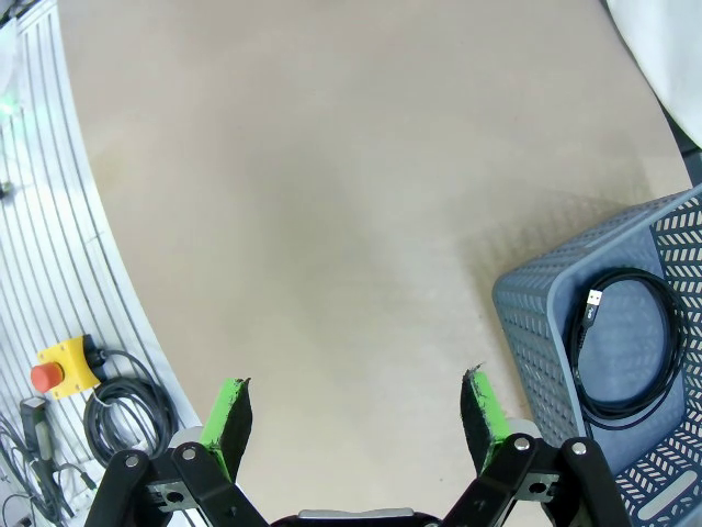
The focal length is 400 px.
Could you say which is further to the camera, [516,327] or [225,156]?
[225,156]

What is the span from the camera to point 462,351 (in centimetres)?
34.0

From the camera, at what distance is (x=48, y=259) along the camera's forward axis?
1.570 feet

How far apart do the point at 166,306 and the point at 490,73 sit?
0.375 m

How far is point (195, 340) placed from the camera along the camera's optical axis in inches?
13.34

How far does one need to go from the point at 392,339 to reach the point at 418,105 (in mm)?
208

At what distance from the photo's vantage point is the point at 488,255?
0.336 metres

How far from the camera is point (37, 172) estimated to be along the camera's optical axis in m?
0.473

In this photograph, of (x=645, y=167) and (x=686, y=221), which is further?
(x=645, y=167)

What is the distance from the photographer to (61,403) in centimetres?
48.5

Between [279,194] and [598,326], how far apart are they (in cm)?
32.8

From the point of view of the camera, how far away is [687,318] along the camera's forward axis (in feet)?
1.032

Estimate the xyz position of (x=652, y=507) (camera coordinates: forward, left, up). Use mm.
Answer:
(267, -306, -238)

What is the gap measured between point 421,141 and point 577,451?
29.9 centimetres

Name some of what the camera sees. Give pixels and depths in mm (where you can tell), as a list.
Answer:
- grey cable coil (126, 410)
- yellow emergency-stop box (55, 370): 410 mm
- thinner coiled cable (631, 346)

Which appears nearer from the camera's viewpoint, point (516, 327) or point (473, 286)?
point (516, 327)

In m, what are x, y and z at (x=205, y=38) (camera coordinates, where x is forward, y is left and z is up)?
(0.326, 0.143, 0.231)

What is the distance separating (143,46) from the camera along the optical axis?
325 mm
